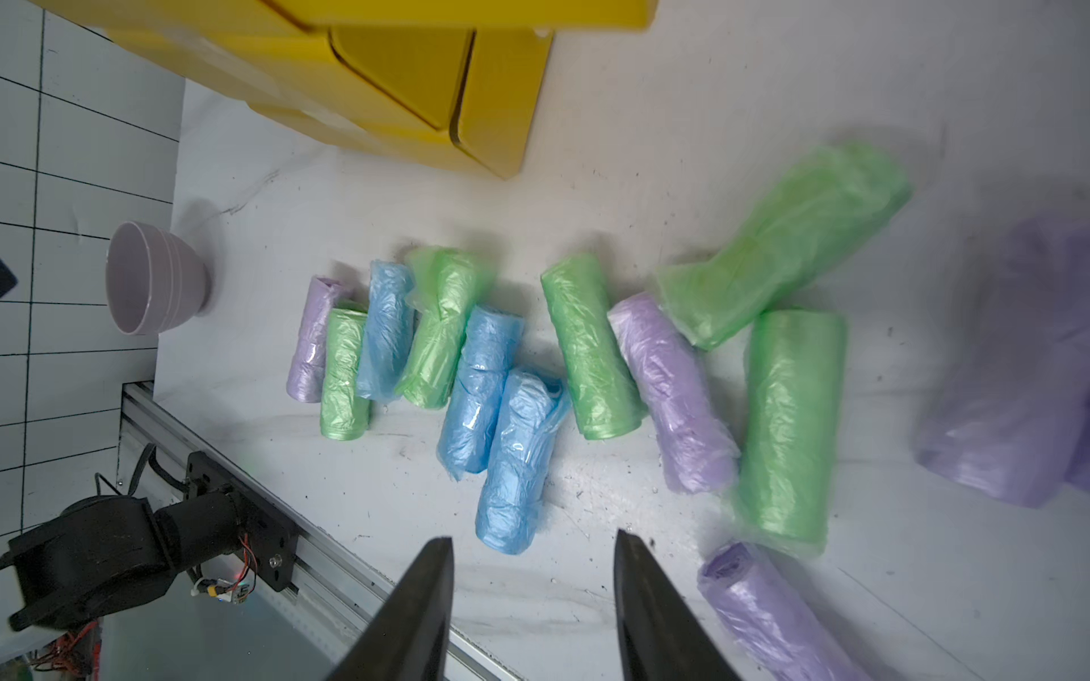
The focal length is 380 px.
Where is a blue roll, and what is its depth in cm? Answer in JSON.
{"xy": [535, 407], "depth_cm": 24.0}
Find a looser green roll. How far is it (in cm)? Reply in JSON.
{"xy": [611, 410], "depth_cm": 21.9}
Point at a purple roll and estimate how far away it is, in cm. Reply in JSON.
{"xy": [698, 448], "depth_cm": 19.8}
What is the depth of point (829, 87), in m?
0.201
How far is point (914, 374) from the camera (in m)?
0.187
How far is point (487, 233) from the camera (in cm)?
29.1
